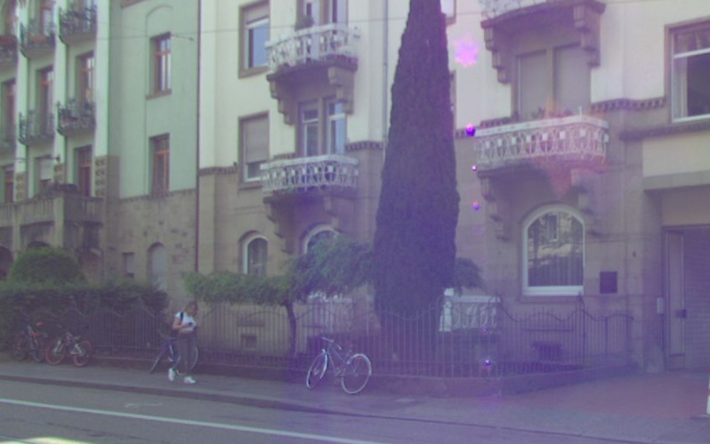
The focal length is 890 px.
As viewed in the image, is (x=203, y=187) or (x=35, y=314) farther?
(x=203, y=187)

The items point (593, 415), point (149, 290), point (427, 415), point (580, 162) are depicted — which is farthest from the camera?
point (149, 290)

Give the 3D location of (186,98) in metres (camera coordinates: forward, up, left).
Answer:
(31.05, 3.98, 5.51)

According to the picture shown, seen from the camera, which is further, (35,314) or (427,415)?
(35,314)

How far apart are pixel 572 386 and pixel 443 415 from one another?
4.05m

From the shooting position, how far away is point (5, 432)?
11581 mm

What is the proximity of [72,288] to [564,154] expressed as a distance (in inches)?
610

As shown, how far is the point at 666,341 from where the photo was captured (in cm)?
1881

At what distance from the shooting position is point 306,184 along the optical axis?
2458 centimetres

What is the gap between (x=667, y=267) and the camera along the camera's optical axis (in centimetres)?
1892

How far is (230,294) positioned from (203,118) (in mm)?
10380

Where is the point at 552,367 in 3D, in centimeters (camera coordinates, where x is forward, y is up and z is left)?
(1723, -282, -393)

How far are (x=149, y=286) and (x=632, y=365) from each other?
16.1m

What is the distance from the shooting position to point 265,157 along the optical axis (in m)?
28.4

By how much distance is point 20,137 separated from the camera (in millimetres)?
37499

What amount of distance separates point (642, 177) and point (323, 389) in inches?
316

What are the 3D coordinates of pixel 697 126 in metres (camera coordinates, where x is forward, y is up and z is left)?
(17.48, 1.90, -6.98)

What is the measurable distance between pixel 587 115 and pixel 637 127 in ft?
3.82

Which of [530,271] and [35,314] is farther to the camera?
[35,314]

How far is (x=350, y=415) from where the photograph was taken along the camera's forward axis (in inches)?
537

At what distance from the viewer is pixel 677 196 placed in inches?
738

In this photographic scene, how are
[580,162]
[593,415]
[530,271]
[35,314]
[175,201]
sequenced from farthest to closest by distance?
[175,201], [35,314], [530,271], [580,162], [593,415]

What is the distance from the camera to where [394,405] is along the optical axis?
14.3m
